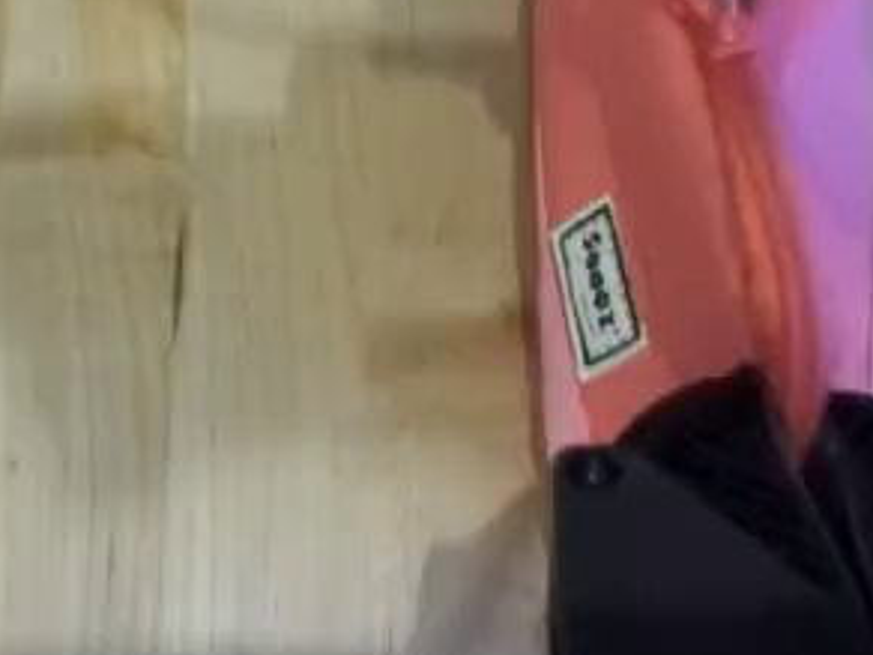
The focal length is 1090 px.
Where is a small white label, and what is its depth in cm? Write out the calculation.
Pixel: (590, 264)
Endpoints: (583, 215), (615, 367)
Size in pixels = √((615 − 583)² + (367 − 215)²) = 155 px
Real size ≈ 3.2 cm
Distance = focal length × real size ÷ size in pixels = 1090 × 3.2 ÷ 155 = 22.5 cm
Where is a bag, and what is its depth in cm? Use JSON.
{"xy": [704, 91], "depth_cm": 20.5}
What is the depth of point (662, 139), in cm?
21.1
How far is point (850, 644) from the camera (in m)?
0.129
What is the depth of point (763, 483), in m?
0.164
